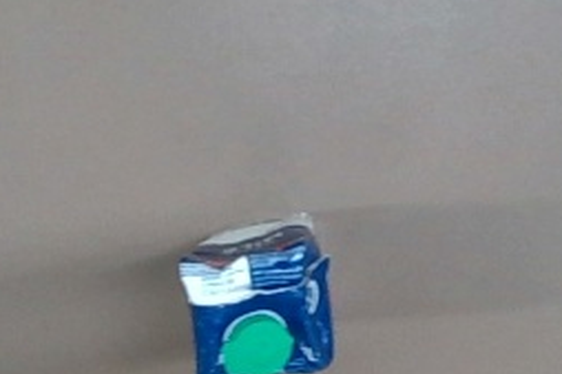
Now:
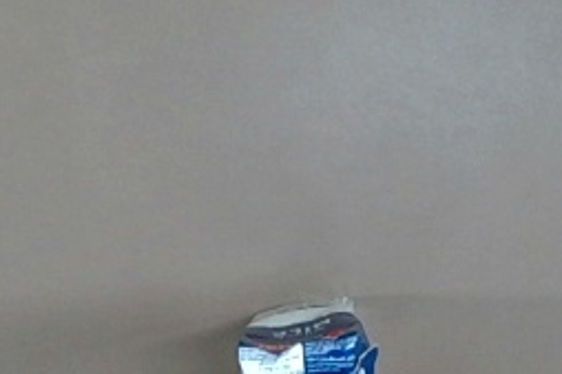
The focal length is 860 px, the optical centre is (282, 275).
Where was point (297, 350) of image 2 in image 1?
[242, 263]
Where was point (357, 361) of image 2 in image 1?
[306, 272]
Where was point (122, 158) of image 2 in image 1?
[62, 76]
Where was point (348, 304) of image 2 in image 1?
[305, 218]
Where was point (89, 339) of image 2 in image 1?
[41, 269]
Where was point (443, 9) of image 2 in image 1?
out of view
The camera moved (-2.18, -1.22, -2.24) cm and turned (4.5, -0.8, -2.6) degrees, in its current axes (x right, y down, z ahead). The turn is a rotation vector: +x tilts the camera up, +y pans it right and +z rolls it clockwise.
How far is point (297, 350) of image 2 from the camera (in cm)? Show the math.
Match in image 1: (242, 263)
Lens distortion: small
Without the rotation = (242, 263) rotated by (-4.5, 0.8, 2.6) degrees = (253, 329)
Shift in x = 253 - 297 = -44 px
Pixels from centre = 253 - 282 = -29 px
Depth = (focal length * move right - pixels from centre * move ahead) / shift = (860 * (-2.18) - (-29) * (-2.24)) / (-44) = (-1874.8 - 64.96) / (-44) = -1939.76 / (-44) = 44.1 cm
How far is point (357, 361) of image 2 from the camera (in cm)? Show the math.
Match in image 1: (306, 272)
Lens distortion: small
Without the rotation = (306, 272) rotated by (-4.5, 0.8, 2.6) degrees = (317, 341)
Shift in x = 317 - 357 = -40 px
Pixels from centre = 317 - 282 = 35 px
Depth = (focal length * move right - pixels from centre * move ahead) / shift = (860 * (-2.18) - 35 * (-2.24)) / (-40) = (-1874.8 - (-78.4)) / (-40) = -1796.4 / (-40) = 44.9 cm
